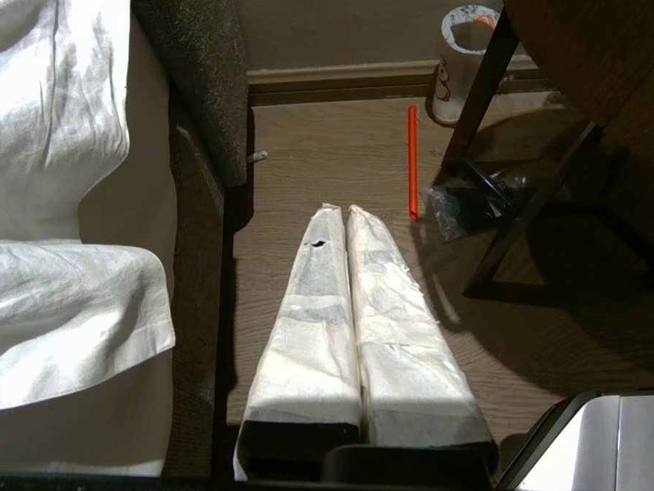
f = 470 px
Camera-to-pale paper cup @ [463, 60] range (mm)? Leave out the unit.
715
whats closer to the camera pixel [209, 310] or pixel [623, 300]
pixel [209, 310]
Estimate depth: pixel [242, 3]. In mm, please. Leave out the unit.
690
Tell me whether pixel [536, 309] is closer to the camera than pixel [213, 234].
No
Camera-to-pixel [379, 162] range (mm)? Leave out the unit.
847
